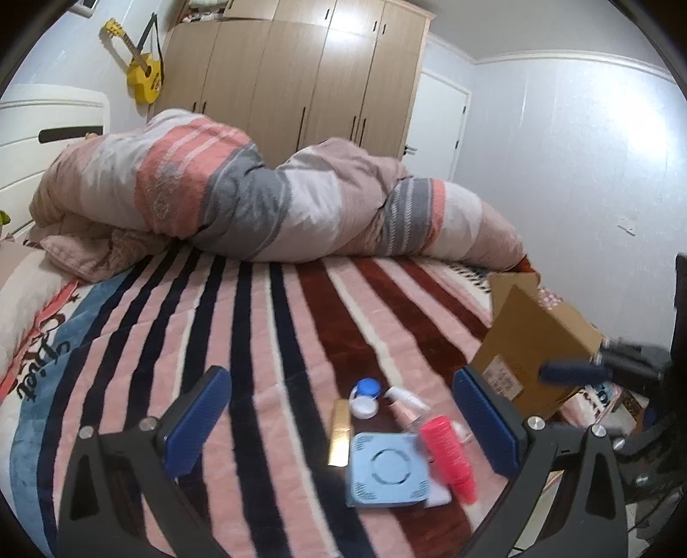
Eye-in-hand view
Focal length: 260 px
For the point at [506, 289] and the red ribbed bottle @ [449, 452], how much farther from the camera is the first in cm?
10.0 cm.
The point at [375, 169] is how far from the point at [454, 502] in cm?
75.9 cm.
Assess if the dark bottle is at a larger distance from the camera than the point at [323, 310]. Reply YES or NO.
I don't see any dark bottle in this image.
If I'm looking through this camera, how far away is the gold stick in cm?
26.6 cm.
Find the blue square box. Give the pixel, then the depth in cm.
[388, 470], 21.1 cm
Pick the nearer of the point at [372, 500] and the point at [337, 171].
The point at [372, 500].
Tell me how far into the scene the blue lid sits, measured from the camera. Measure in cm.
32.3 cm.
